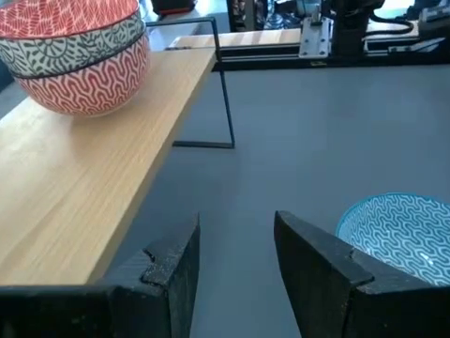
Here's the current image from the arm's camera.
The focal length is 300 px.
Q1. Which direction, left or right, aligns the end effector with the red bowl at pixel (91, 82)? Format: JSON
A1. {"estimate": "left"}

Q2. To point the jaws dead-on at the light blue bowl at pixel (427, 234), how much should they move horizontally and vertically in the tool frame? I need it in centimeters. Round it. Format: JSON Count right and up as positive.
A2. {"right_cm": 18, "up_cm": -9}

Q3. After going 7 centimeters forward, am I still short of the red bowl at pixel (91, 82)? Format: JSON
A3. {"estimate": true}

Q4. In the gripper's frame of reference, is the red bowl at pixel (91, 82) up or down from the jaws' axis, and how much? I need it in centimeters. Round it. Format: JSON Use signs: + is up.
A4. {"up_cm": 4}

